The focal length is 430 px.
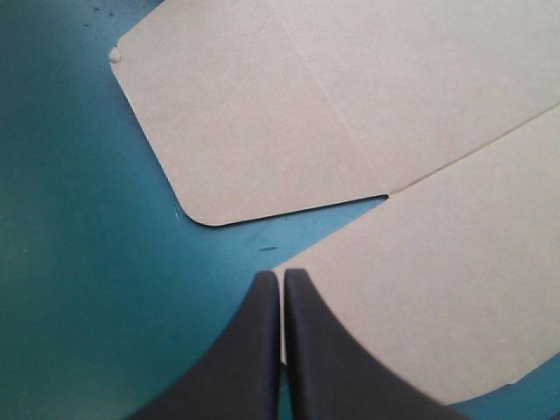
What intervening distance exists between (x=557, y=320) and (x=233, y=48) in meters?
0.23

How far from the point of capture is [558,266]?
217mm

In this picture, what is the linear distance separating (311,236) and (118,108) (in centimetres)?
13.4

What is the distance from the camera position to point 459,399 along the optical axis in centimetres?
19.8

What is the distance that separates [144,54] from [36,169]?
0.09m

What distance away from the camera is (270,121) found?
0.25 metres

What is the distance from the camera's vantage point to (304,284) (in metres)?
0.10

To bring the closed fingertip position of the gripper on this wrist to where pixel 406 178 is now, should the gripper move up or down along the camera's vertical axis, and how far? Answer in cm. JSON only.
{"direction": "up", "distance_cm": 3.7}

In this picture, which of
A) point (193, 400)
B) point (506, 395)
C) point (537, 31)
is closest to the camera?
point (193, 400)

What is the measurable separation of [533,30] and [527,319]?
0.561 feet

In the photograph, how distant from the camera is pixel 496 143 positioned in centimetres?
23.9

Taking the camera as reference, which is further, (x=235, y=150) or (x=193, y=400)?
(x=235, y=150)

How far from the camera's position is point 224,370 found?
7.2 cm

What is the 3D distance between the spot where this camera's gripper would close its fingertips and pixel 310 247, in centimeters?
10.4

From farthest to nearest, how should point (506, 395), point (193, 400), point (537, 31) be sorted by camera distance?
point (537, 31)
point (506, 395)
point (193, 400)

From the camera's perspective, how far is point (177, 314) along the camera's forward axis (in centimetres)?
21.3

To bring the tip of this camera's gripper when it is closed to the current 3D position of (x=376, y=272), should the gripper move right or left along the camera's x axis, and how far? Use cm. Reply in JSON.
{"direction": "right", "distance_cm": 4.9}

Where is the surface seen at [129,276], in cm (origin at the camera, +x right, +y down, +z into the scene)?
(-7.5, 4.4, 22.0)

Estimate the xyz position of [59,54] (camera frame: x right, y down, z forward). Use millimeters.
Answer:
(-132, -81, 265)

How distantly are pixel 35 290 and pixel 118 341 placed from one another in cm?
5.1

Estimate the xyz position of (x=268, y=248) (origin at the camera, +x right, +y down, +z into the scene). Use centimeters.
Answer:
(-0.4, 3.1, 22.3)

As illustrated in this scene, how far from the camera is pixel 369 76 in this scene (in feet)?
0.84

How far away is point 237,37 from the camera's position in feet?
0.88

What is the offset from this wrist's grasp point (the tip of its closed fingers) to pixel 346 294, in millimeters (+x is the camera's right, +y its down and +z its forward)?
(33, 21, 95)

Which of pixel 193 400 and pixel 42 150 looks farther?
pixel 42 150

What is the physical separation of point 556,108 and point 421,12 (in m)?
0.10
